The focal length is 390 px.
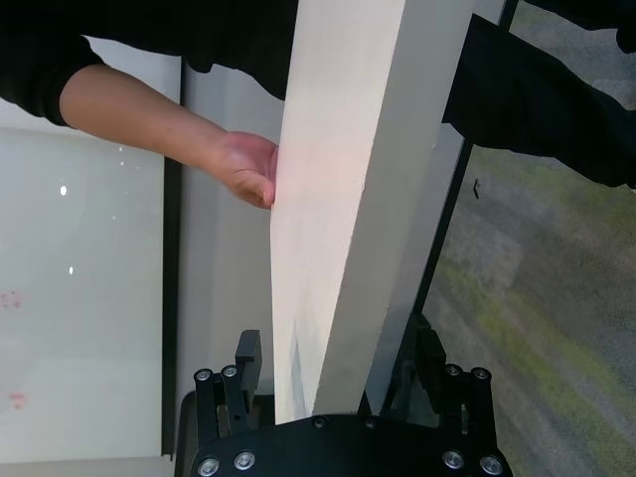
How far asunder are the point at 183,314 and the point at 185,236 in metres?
0.324

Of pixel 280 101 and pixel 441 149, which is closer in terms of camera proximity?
pixel 280 101

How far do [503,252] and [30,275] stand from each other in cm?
154.6

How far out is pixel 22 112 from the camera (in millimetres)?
1108

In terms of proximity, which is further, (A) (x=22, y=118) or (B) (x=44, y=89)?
(A) (x=22, y=118)

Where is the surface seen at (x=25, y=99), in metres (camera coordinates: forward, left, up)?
(0.487, 0.363, 0.180)

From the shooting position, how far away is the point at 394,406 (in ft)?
5.980

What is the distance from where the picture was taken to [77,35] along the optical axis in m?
0.515

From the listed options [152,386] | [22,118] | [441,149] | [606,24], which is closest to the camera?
[606,24]

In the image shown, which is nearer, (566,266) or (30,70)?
(30,70)

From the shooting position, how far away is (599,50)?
0.935 meters

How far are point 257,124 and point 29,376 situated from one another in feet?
4.157

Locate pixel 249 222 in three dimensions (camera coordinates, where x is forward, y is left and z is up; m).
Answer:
(1.379, 0.224, 0.072)

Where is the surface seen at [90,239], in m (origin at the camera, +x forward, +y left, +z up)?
(1.289, 0.740, 0.009)

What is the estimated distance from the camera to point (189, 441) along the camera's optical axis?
1.581 meters

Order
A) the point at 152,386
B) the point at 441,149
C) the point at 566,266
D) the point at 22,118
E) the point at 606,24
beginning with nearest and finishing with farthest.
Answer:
1. the point at 606,24
2. the point at 566,266
3. the point at 22,118
4. the point at 441,149
5. the point at 152,386

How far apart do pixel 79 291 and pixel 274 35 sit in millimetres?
1209

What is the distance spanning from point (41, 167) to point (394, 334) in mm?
1456

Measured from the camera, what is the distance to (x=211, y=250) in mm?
1394

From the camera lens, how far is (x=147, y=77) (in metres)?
1.118

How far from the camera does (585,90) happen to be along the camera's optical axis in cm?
63.9

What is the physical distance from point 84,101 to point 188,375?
134.8 cm

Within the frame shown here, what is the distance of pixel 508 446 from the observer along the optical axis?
1123 millimetres
